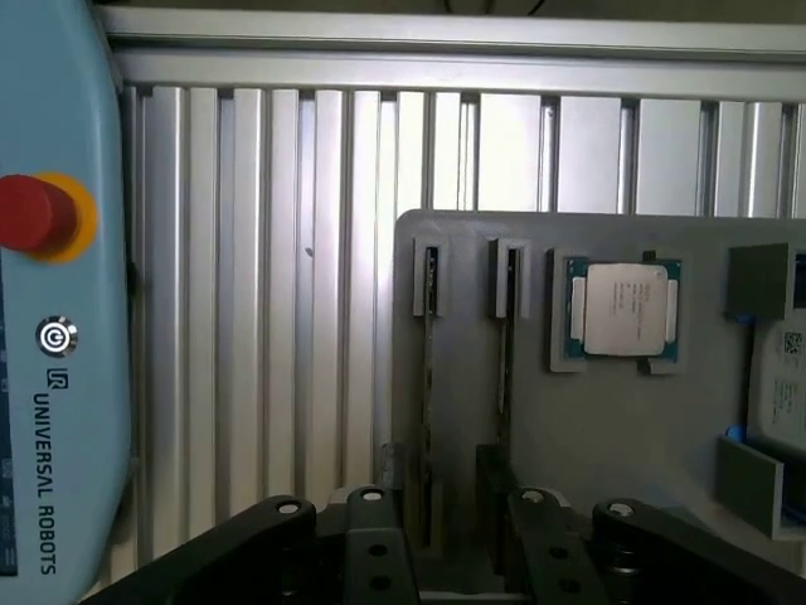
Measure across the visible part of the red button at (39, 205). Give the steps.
True span ≈ 2.7 cm
Edge pixels: (39, 179), (39, 252)
Apparent span = 252 − 179 = 73 px
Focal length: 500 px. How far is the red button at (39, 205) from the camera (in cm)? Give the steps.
Depth = focal length × true span / apparent span = 500 × 2.7 / 73 = 18.5 cm
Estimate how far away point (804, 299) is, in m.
0.207
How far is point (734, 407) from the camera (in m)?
0.242
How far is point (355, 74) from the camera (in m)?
0.243
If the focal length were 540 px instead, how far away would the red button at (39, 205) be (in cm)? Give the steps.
Depth = focal length × true span / apparent span = 540 × 2.7 / 73 = 20.0 cm
